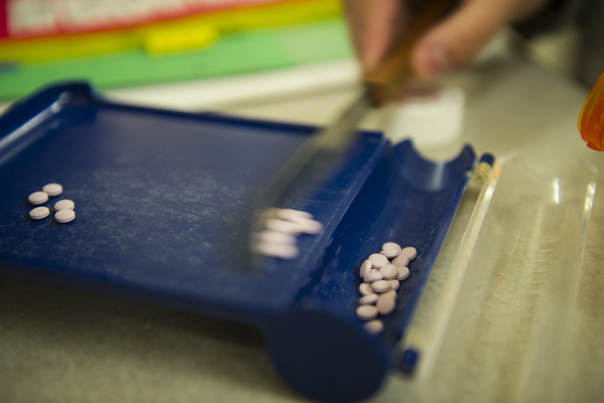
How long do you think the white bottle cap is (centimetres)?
4.3cm or so.

